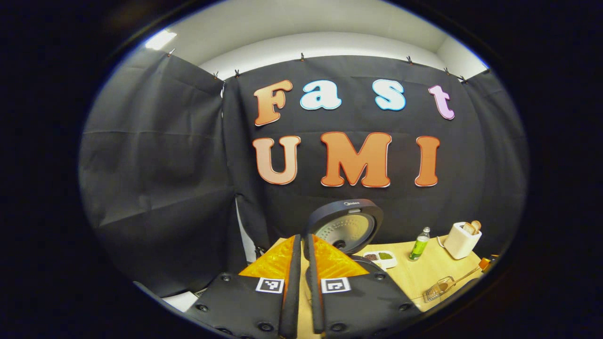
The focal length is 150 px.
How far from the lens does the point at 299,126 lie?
0.835 meters

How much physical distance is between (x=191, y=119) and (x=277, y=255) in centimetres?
101.7

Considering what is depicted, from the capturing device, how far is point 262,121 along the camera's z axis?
91.6cm

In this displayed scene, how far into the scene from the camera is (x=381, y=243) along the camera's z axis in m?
0.732

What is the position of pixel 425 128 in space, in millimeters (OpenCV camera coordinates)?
(703, -280, 603)

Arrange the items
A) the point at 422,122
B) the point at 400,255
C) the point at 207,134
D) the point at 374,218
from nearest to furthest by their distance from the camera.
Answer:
the point at 374,218
the point at 400,255
the point at 422,122
the point at 207,134

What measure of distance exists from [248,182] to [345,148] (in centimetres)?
72.8

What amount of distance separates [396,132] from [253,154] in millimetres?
933

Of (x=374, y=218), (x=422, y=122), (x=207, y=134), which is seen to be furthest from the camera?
(x=207, y=134)

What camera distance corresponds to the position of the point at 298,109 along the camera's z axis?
2.716 feet

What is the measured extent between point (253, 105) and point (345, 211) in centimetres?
98.4

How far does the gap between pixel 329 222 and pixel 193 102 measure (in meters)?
1.087

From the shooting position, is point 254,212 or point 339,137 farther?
point 254,212

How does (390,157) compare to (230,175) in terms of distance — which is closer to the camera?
(390,157)

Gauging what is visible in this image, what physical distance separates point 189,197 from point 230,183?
417mm

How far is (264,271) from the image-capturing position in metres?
0.078

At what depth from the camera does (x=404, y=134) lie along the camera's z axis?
0.651 metres

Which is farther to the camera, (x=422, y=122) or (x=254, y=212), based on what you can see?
(x=254, y=212)

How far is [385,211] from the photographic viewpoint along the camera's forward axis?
0.722 meters

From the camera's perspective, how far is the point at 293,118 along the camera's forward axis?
2.772 feet

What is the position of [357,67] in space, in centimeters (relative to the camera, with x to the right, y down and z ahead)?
(35.5, -75.5, 67.8)

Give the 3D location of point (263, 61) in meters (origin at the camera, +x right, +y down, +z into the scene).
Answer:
(-0.310, -1.021, 0.873)

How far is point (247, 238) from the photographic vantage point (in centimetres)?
108.1
